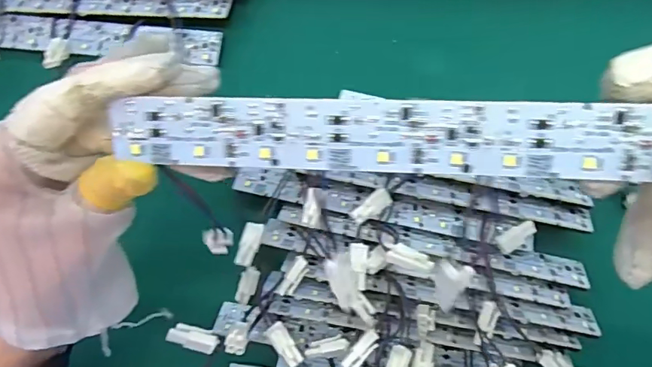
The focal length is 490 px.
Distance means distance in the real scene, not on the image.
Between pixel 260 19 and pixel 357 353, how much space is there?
231 mm

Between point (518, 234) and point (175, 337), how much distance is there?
0.205 m

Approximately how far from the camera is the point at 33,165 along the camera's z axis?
6.86 inches

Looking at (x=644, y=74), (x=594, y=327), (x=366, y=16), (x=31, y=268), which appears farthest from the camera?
(x=366, y=16)

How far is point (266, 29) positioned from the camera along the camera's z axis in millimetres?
344

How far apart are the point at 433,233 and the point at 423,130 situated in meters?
0.167

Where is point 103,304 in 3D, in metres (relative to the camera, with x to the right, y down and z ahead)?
(-0.099, 0.054, 0.219)

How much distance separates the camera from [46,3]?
1.154 feet

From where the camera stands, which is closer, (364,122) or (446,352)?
(364,122)

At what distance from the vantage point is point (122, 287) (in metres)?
0.228

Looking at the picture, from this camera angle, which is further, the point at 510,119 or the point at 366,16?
the point at 366,16

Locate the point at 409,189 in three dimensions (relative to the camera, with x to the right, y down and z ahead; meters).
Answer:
(0.053, 0.004, 0.306)

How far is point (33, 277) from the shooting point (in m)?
0.194

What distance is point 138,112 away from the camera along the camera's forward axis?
0.172 meters

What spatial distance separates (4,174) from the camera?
17.7 centimetres

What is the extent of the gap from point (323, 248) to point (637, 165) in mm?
197

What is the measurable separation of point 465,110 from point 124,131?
0.118 meters

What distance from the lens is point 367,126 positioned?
161 mm

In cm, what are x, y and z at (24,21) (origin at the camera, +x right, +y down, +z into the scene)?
(-22.1, -11.9, 36.0)

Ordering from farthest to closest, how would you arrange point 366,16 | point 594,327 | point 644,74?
point 366,16 → point 594,327 → point 644,74

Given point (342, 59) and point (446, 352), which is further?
point (342, 59)

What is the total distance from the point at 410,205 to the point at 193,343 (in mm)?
154

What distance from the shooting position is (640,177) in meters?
0.150
